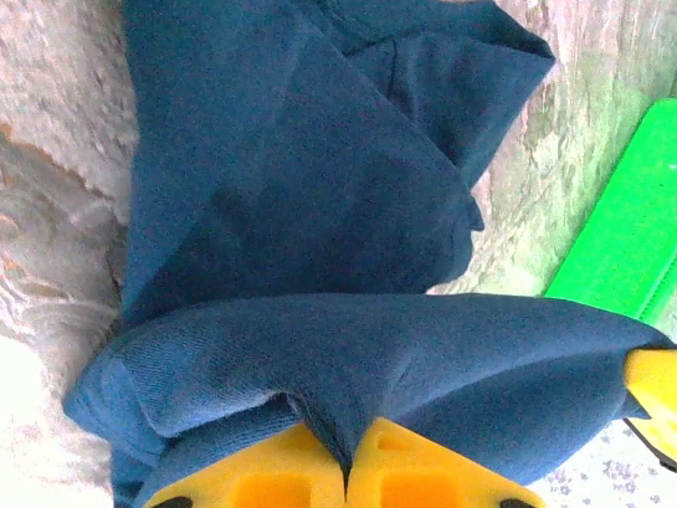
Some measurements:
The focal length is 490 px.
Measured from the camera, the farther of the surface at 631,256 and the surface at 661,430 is the surface at 631,256.
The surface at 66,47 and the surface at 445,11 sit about 16.9 cm from each other.
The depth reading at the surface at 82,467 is 19.5 cm.
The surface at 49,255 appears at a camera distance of 15.1 cm.
